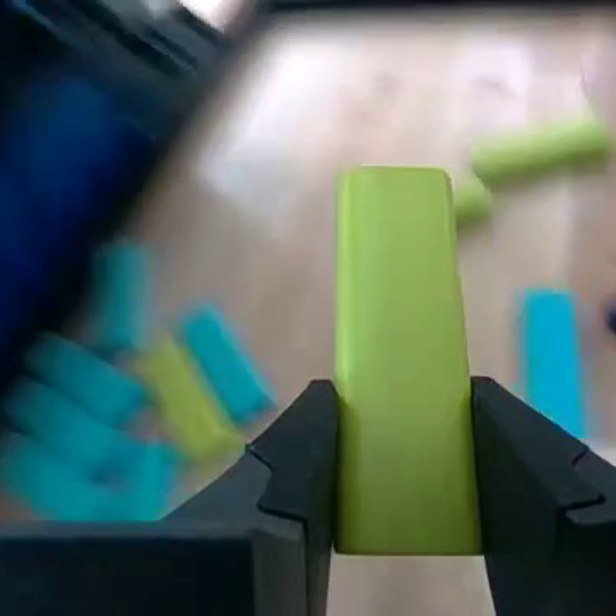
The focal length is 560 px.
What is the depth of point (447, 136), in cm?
34.0
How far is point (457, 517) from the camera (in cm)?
8.4
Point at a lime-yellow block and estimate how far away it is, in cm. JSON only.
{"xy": [408, 495], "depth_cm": 8.4}
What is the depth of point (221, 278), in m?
0.323
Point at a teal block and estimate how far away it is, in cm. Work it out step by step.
Position in the image: (551, 382)
Edge pixels: (525, 367), (581, 361)
Apparent size = sqrt((581 - 525)^2 + (367 - 361)^2) = 56 px
Physical size ≈ 2.4 cm
Depth = focal length * physical size / apparent size = 560 * 2.4 / 56 = 24.0 cm
